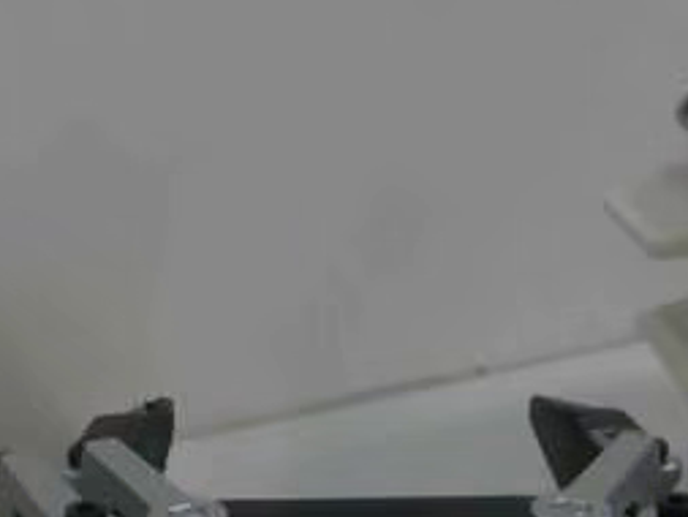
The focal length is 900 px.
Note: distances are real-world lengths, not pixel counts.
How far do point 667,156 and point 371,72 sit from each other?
0.227 m

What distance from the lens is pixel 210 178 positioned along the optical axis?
660 millimetres

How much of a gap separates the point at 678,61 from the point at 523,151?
126 mm

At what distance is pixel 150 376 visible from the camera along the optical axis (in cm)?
71.0

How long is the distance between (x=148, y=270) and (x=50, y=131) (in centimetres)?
12.7

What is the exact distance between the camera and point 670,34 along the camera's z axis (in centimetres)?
63.6

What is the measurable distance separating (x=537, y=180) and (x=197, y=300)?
27.3 centimetres

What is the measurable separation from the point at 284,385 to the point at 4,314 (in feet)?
0.740

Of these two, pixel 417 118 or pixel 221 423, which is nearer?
pixel 417 118

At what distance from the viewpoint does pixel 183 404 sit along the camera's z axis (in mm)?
718

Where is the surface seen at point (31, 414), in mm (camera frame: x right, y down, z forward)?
(-252, 125, 716)

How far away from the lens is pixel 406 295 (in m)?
0.693

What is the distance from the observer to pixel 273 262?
2.238 ft

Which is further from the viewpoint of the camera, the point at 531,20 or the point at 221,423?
the point at 221,423

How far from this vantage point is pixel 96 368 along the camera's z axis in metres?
0.705

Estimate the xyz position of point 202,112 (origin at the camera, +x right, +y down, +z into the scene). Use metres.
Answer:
(-0.104, -0.107, 0.646)

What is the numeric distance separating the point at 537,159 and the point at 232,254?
0.238 meters

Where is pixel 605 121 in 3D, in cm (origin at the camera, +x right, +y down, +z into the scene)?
(18.9, -10.0, 65.4)

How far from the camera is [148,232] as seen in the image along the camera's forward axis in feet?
2.202

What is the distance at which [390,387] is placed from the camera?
2.356 ft
